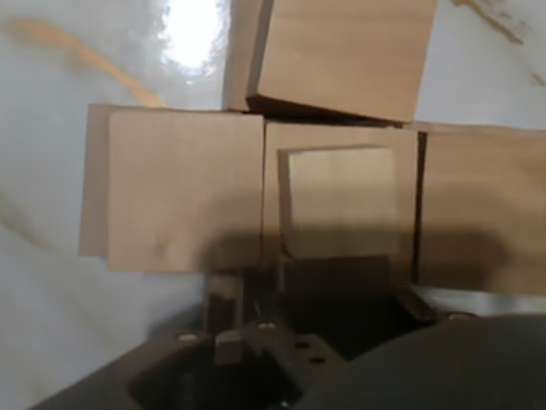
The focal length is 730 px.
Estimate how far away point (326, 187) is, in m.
0.199
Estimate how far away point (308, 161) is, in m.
0.201
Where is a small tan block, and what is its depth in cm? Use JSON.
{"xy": [349, 5], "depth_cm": 22.5}
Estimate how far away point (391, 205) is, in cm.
19.8
